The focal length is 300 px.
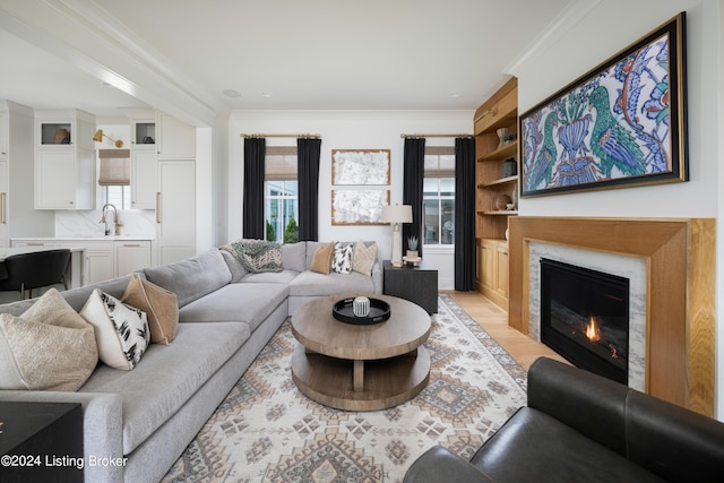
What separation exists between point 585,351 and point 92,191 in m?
6.66

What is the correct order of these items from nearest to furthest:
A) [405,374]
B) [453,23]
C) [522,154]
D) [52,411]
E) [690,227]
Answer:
[52,411] < [690,227] < [405,374] < [453,23] < [522,154]

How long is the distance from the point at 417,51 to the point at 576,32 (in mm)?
1272

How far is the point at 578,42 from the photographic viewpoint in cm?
228

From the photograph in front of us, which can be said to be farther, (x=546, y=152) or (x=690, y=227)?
(x=546, y=152)

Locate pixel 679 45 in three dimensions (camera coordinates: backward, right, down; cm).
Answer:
(-150, 161, -99)

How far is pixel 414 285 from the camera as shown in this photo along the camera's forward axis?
3.60 meters

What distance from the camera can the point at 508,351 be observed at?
2588mm

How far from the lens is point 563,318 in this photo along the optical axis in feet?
8.32

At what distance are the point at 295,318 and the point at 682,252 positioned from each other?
2.26m

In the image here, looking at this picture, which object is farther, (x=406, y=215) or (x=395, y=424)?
(x=406, y=215)

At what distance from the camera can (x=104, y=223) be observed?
479cm

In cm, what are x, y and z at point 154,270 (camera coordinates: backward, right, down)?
(-233, -164, 23)

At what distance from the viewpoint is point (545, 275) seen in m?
2.74

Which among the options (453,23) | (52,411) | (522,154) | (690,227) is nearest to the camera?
(52,411)

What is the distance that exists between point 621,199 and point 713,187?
50cm

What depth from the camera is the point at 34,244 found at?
417 cm

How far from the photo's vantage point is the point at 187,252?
14.0ft

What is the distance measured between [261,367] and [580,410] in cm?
203

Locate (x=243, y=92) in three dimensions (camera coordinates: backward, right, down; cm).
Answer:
(-382, -153, -193)

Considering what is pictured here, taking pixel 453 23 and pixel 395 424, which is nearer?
pixel 395 424

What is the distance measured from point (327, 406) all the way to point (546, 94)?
10.2 ft

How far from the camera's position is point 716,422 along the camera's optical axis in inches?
33.0
